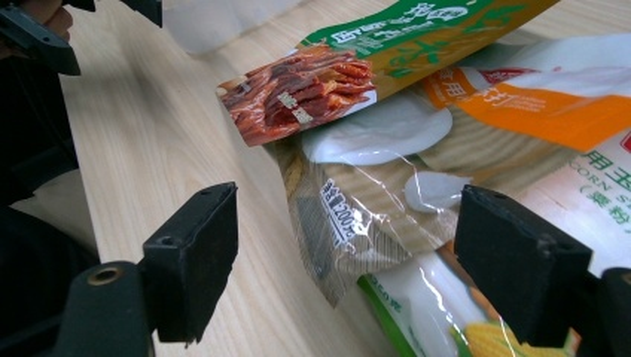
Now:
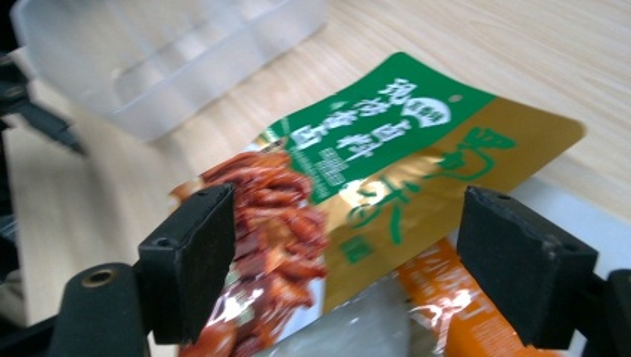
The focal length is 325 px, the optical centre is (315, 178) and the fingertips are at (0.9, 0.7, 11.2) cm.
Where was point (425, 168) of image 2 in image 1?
[452, 34]
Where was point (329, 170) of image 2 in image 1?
[368, 44]
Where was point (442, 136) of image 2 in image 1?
[463, 20]
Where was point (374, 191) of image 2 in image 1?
[411, 48]
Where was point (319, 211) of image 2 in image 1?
[364, 62]
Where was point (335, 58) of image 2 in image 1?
out of view
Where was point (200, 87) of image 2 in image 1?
[242, 14]
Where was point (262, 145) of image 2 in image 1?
[303, 46]
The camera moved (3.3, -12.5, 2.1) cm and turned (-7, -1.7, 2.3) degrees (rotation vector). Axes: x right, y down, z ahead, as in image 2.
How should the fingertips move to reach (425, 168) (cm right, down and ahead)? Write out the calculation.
Same point in image 1: (452, 34)
Lens distortion: small
With the camera's turn undone = (452, 34) rotated by (7, 1.7, -2.3) degrees = (466, -25)
Parallax in y = -25 - 168 = -193 px
Pixels from centre = -25 - 178 = -203 px
Depth = (focal length · move down - pixels from centre · move ahead) / parallax = (325 · (-12.5) - (-203) · 2.1) / (-193) = (-4062.5 - (-426.3)) / (-193) = -3636.2 / (-193) = 18.8 cm
Right of the camera = (x - centre x) · depth / focal length = (425 - 315) · 18.8 / 325 = 6.4 cm
Down from the camera = (y - centre y) · depth / focal length = (168 - 178) · 18.8 / 325 = -0.6 cm
From the fingertips = (right, down, depth) - fingertips = (6.4, -0.6, 18.8) - (0.9, 0.7, 11.2) = (5.5, -1.3, 7.6) cm
Would closing now pinch that exact spot? no
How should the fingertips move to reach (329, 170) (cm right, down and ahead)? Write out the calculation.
Same point in image 1: (368, 44)
Lens distortion: small
With the camera's turn undone = (368, 44) rotated by (7, 1.7, -2.3) degrees = (375, -8)
Parallax in y = -8 - 170 = -178 px
Pixels from centre = -8 - 178 = -186 px
Depth = (focal length · move down - pixels from centre · move ahead) / parallax = (325 · (-12.5) - (-186) · 2.1) / (-178) = (-4062.5 - (-390.6)) / (-178) = -3671.9 / (-178) = 20.6 cm
Right of the camera = (x - centre x) · depth / focal length = (329 - 315) · 20.6 / 325 = 0.9 cm
Down from the camera = (y - centre y) · depth / focal length = (170 - 178) · 20.6 / 325 = -0.5 cm
From the fingertips = (right, down, depth) - fingertips = (0.9, -0.5, 20.6) - (0.9, 0.7, 11.2) = (0.0, -1.2, 9.4) cm
Would closing now pinch that exact spot? no
